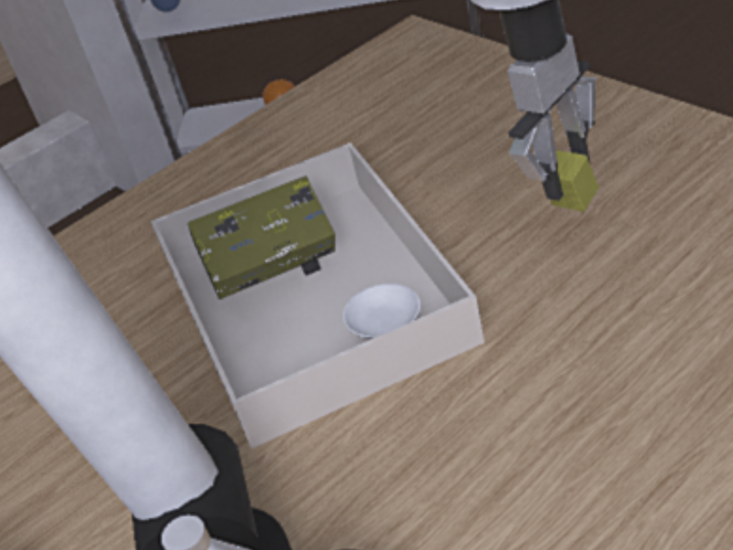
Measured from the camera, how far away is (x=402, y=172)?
1.597 m

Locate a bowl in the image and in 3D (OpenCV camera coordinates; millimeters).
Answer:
[381, 309], at (19, 44, 1363)

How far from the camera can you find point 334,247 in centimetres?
146.4

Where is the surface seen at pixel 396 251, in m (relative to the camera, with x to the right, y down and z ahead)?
(0.041, -0.032, 1.453)

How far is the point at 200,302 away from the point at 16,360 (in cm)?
61.9

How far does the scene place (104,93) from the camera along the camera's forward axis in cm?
273.6

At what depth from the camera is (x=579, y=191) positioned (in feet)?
2.936

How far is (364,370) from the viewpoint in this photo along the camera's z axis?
1240 mm

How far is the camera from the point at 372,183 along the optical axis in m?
1.496

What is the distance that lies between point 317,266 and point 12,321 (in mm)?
667

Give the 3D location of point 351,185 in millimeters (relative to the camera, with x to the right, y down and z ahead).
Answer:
(-22, -131, 1581)

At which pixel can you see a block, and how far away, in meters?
(575, 181), 0.887 meters

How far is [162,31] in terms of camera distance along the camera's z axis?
7.704 ft

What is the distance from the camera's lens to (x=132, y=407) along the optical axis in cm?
89.5

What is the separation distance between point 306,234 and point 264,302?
0.344 feet

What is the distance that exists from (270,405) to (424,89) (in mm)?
741
